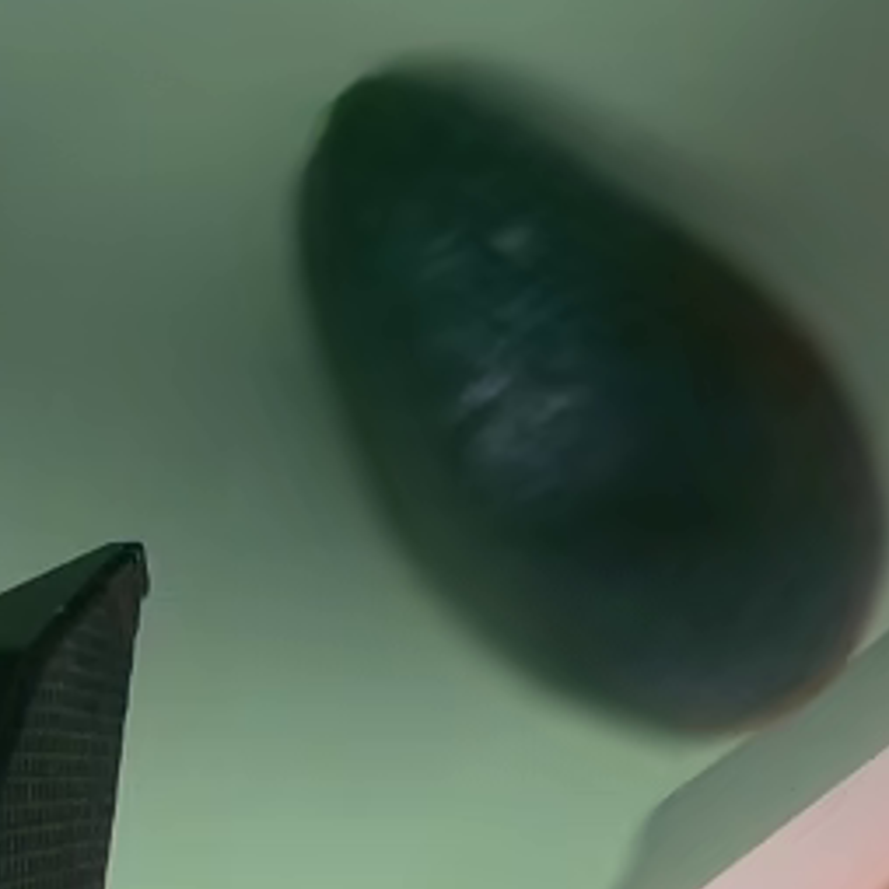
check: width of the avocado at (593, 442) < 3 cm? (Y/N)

N

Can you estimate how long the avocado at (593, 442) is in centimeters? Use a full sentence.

Lengthwise, the avocado at (593, 442) comes in at around 10.3 cm.

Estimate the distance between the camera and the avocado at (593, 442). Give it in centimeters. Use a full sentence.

Relative to the camera, the avocado at (593, 442) sits at a depth of 17.4 cm.

